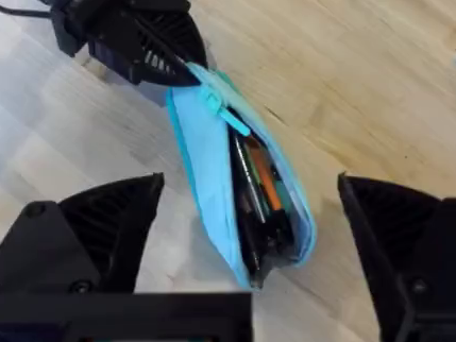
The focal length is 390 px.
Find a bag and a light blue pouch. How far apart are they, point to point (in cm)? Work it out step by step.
Bag: at (250, 198), depth ≈ 39.2 cm
Light blue pouch: at (201, 105), depth ≈ 36.8 cm
Difference across the image ≈ 10.2 cm
Depth difference = 39.2 - 36.8 = 2.4 cm
Distance = sqrt(difference across the image^2 + depth difference^2) = sqrt(10.2^2 + 2.4^2) = 10.5 cm
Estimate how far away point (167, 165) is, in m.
0.432
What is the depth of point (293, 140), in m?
0.442
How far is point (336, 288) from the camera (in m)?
0.415
